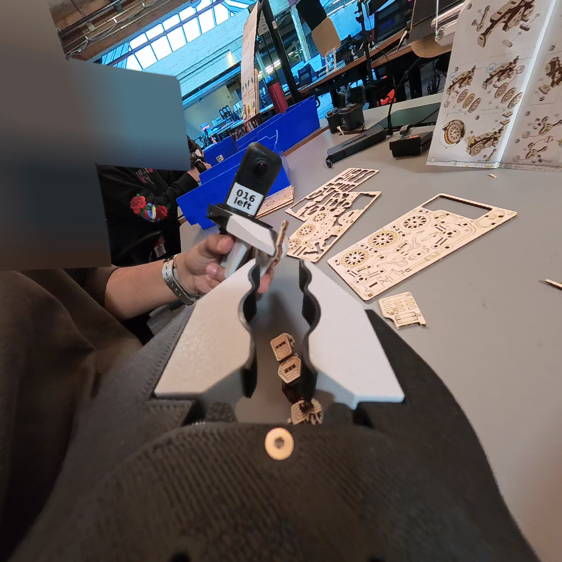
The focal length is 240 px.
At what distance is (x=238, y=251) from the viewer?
205 millimetres

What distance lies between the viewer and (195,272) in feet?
1.03

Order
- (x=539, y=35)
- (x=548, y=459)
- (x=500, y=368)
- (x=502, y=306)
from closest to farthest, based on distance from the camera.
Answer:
(x=548, y=459) → (x=500, y=368) → (x=502, y=306) → (x=539, y=35)

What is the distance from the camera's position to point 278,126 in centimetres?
84.0

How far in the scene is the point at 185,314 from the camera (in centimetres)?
9.0

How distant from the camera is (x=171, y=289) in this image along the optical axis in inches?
14.15

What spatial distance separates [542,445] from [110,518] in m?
0.18

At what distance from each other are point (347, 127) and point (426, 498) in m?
0.86

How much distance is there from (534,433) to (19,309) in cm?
37.8

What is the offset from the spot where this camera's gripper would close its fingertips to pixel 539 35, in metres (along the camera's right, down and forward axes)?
(0.244, -0.217, 0.070)

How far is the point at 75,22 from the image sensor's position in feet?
13.13

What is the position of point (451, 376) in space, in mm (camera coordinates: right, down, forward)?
(113, 63, 156)

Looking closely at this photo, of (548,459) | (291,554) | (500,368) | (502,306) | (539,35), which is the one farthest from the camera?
(539,35)

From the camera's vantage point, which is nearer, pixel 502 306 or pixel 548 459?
pixel 548 459

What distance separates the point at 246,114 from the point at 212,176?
2.617ft

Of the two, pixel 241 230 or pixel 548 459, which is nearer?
pixel 548 459

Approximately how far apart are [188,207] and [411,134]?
52.6 centimetres

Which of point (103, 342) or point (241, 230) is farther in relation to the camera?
point (103, 342)

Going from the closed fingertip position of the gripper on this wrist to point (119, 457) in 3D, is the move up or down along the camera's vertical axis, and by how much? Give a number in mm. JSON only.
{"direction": "down", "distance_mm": 53}

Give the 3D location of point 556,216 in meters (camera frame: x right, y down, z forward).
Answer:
(0.240, -0.056, 0.205)

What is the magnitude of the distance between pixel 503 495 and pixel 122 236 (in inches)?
52.11

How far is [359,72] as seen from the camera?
6.724 feet

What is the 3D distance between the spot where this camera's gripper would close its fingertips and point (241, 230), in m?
0.06

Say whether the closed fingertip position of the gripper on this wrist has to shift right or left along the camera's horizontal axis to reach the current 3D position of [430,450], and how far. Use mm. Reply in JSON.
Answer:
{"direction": "right", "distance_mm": 33}

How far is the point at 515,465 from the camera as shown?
118 mm

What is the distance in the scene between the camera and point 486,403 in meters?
0.14

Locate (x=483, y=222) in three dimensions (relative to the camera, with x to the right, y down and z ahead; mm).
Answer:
(200, -57, 233)
